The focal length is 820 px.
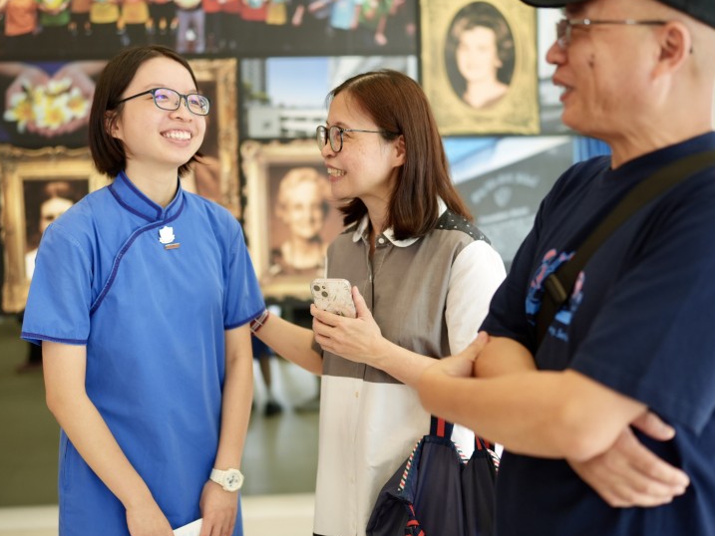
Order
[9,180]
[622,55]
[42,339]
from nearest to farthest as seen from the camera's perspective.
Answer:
[622,55]
[42,339]
[9,180]

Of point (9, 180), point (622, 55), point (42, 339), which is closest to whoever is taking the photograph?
point (622, 55)

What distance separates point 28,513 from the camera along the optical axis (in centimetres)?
432

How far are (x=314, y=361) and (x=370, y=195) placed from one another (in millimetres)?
521

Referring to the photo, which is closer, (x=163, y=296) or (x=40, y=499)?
(x=163, y=296)

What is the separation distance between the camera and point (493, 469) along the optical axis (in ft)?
6.17

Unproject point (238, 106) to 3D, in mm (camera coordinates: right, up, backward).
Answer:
(-623, 852, -4280)

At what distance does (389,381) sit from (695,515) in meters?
0.91

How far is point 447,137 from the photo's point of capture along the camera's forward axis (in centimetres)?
439

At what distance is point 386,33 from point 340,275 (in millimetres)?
2437

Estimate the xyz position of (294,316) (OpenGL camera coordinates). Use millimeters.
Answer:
(-338, -260, -4413)

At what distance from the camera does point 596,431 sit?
108cm

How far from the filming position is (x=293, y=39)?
4.27 m

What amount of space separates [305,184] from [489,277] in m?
2.54

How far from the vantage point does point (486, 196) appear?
442 centimetres

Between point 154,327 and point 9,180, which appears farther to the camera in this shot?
point 9,180

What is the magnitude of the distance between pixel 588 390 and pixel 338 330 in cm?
92

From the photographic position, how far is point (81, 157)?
427 cm

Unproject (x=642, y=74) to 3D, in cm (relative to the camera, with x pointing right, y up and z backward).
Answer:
(43, 29, -120)

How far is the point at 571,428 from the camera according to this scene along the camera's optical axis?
1.09 metres

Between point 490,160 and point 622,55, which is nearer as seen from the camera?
point 622,55

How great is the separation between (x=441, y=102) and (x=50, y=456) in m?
2.80

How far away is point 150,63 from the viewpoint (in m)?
2.05
